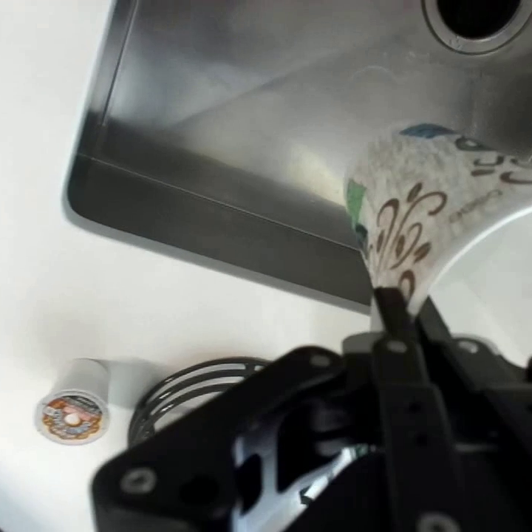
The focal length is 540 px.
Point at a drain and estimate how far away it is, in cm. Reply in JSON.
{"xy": [476, 24], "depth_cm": 51.6}
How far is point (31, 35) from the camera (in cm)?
31.7
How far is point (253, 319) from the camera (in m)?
0.419
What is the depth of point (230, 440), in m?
0.094
